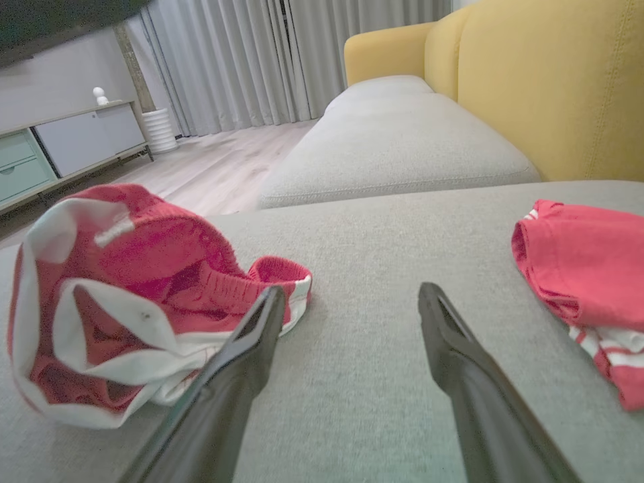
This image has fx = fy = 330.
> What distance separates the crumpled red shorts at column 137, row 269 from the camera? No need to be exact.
About 20 centimetres.
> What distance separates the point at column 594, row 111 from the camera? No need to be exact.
About 48 centimetres.
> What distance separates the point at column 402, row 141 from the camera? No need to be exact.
About 72 centimetres.
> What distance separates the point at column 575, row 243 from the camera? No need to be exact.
About 22 centimetres.
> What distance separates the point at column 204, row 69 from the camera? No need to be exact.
About 367 centimetres.
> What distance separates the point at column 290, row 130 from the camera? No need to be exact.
About 332 centimetres.
